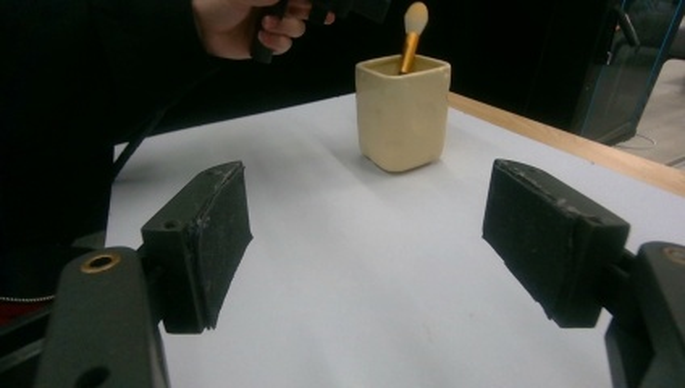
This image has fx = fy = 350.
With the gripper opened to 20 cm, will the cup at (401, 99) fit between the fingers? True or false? true
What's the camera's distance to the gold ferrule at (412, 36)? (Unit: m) 0.386 m
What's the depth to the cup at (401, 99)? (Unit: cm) 34.8 cm
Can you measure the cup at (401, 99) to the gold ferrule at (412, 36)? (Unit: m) 0.091 m
